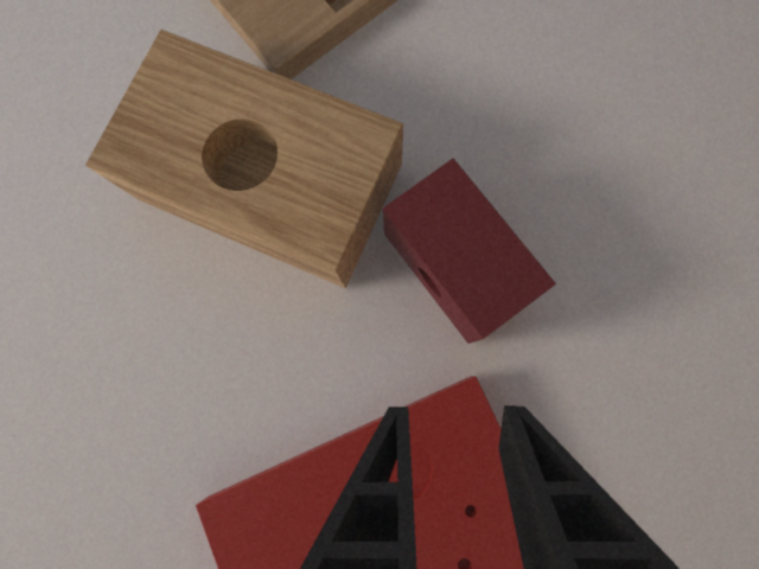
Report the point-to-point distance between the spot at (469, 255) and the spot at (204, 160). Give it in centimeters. 11.3
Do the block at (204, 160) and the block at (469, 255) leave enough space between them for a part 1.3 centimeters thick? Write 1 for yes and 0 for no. 0
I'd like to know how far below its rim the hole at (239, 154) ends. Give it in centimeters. 2.2
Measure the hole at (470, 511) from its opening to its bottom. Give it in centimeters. 0.5
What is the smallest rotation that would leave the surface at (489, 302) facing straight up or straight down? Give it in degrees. 0
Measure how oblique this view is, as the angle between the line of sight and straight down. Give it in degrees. 10
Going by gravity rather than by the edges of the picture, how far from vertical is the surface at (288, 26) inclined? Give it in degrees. 90
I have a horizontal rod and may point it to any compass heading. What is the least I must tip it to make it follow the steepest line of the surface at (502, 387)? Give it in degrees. 0
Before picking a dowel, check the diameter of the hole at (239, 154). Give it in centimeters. 3.1
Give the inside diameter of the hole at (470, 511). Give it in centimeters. 0.5
